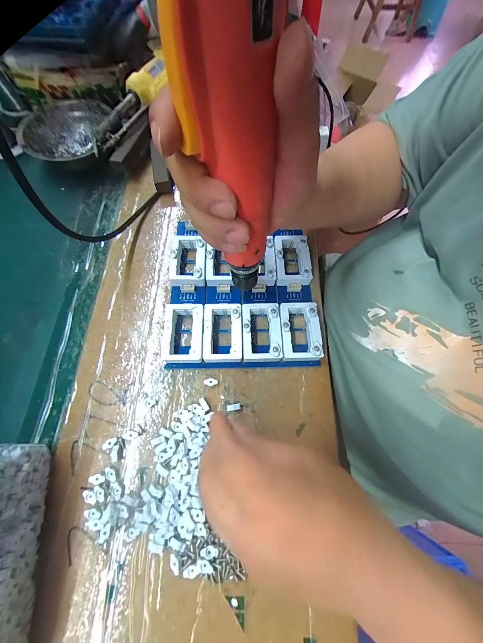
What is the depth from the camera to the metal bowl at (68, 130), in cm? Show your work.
Edges: (18, 125), (101, 124)
Physical size parallel to the image plane ≈ 11.9 cm
Apparent size = √((101 - 18)² + (125 - 124)²) = 83 px
Focal length ≈ 240 px
Distance from the camera = focal length · physical size / apparent size = 240 · 11.9 / 83 = 34.4 cm
